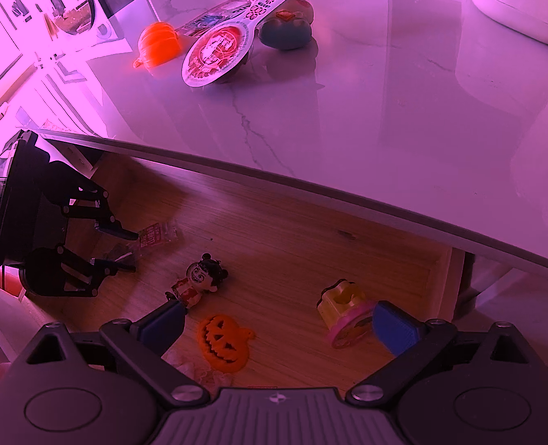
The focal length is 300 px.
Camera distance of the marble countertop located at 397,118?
5.6 in
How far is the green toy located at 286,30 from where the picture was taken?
6.8 in
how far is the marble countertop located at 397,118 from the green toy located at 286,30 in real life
3.8 in
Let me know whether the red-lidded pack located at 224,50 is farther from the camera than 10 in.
no
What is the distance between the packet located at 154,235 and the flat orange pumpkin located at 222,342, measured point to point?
6.2 in
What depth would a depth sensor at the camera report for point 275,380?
9.4 in
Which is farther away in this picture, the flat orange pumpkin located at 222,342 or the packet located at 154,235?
the packet
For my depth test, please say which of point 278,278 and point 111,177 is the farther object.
point 111,177
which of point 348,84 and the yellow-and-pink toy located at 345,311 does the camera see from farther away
the yellow-and-pink toy located at 345,311
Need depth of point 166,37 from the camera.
8.3 in
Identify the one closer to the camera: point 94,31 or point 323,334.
point 323,334
